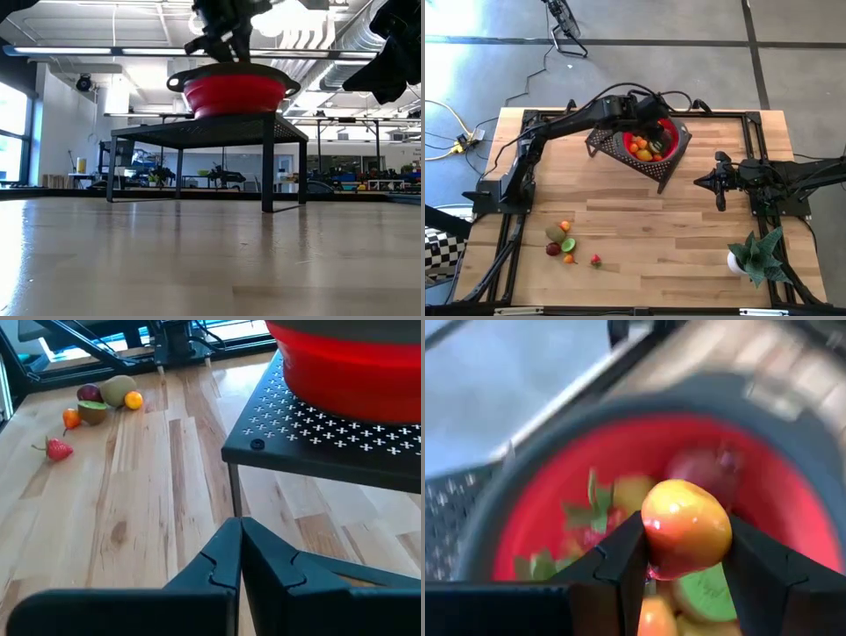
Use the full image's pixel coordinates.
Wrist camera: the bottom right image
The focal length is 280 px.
Query: Can you tell how far the red blush located at (686, 527) is from the camera?
Result: ~86 millimetres.
Query: What is the depth value of the spot at pixel (512, 530)?
Result: ~154 millimetres.
Query: Which is closer to the camera if you compare the spot at pixel (562, 573) and the spot at pixel (774, 353)?
Result: The spot at pixel (562, 573).
Query: how far is it the spot at pixel (745, 498) to the red blush located at (686, 527)
Result: ~108 millimetres.
Query: From the camera, how far is the spot at pixel (552, 459)?
Result: ~159 millimetres.
Query: If you stretched a string from the spot at pixel (719, 483) straight to the spot at pixel (475, 374), how long would it be?
Result: ~1556 millimetres.
Query: From the camera's point of view, is the spot at pixel (745, 498) more than 80 millimetres away?
Result: Yes.
Query: How far from the spot at pixel (552, 459) is the spot at pixel (562, 573)?
Result: ~103 millimetres.
